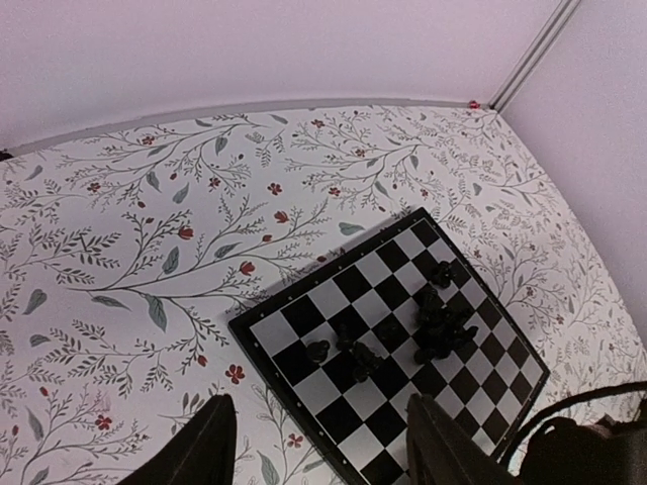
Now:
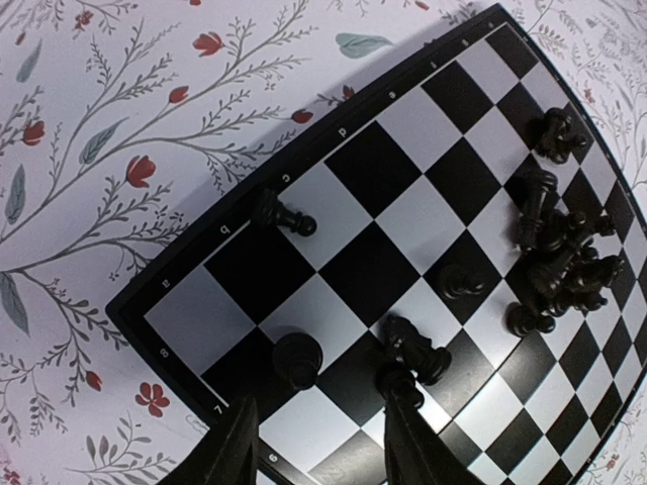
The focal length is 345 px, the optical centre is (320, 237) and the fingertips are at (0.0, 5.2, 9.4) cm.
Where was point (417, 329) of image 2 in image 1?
[368, 349]
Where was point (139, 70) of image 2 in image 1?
[247, 221]
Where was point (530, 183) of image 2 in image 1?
[424, 293]
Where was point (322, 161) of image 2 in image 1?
[331, 278]
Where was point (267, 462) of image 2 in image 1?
[295, 406]
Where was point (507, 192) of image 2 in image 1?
[414, 299]
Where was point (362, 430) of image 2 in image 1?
[343, 397]
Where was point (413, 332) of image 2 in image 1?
[367, 350]
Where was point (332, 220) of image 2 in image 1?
[333, 301]
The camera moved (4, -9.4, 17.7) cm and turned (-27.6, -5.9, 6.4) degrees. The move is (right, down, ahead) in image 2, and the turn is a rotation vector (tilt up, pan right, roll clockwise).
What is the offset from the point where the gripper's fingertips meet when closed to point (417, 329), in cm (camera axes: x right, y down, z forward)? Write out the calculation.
Match in image 1: (368, 349)
Lens distortion: small
Corrected for the turn = (368, 349) rotated by (27.6, 5.9, -6.4) degrees = (406, 171)
Disparity in y = 171 - 329 = -158 px
Pixels from centre = 171 - 237 = -66 px
Depth = (focal length * move down - pixels from centre * move ahead) / disparity = (345 * (-9.4) - (-66) * 17.7) / (-158) = (-3243 - (-1168.2)) / (-158) = -2074.8 / (-158) = 13.1 cm
Right of the camera ~ 3.9 cm
Down from the camera ~ 3.7 cm
Offset = (right, down, depth) - fingertips = (3.9, 3.7, 13.1) - (0.0, 5.2, 9.4) = (3.9, -1.5, 3.7) cm
Is that point where the fingertips would close? no
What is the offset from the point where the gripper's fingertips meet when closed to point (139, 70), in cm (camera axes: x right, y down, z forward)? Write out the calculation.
Match in image 1: (247, 221)
Lens distortion: too large to triangulate
Depth ~ 14.6 cm
Right of the camera ~ -9.3 cm
Down from the camera ~ -8.6 cm
Offset = (right, down, depth) - fingertips = (-9.3, -8.6, 14.6) - (0.0, 5.2, 9.4) = (-9.3, -13.8, 5.2) cm
Is that point where the fingertips would close? no
